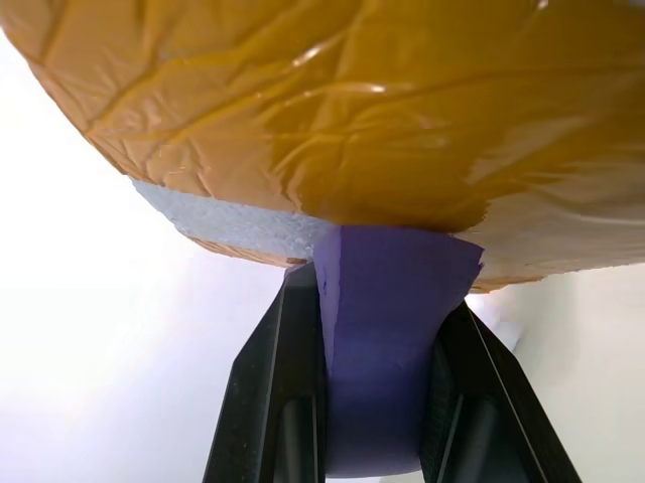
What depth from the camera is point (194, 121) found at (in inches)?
2.19

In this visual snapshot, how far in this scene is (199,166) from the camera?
0.208 ft

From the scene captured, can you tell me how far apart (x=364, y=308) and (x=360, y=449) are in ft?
0.09

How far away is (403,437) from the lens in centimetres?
6.9

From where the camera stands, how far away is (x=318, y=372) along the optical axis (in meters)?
0.06

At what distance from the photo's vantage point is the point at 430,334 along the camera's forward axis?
66 millimetres

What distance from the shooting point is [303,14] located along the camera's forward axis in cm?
4.1

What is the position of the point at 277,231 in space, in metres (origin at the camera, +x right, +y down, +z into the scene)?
(-0.008, -0.002, 0.073)

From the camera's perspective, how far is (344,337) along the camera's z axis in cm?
6.2

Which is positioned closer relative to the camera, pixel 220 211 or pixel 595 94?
pixel 595 94

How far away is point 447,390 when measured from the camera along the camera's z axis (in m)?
0.06

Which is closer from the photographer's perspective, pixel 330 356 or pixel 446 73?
pixel 446 73

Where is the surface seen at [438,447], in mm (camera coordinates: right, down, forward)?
(19, 33, 64)

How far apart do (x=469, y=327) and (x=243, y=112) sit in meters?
0.05

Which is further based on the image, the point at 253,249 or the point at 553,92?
the point at 253,249

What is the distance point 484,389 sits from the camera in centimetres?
6.0

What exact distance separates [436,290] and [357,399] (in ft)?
0.07

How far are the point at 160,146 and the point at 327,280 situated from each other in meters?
0.03

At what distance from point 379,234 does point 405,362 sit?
0.02 m

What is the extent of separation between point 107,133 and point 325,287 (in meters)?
0.04

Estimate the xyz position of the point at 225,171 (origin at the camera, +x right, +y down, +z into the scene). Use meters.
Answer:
(-0.015, -0.011, 0.062)

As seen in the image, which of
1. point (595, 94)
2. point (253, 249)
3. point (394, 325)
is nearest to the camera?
point (595, 94)

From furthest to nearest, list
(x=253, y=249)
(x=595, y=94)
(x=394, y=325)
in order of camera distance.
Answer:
(x=253, y=249), (x=394, y=325), (x=595, y=94)
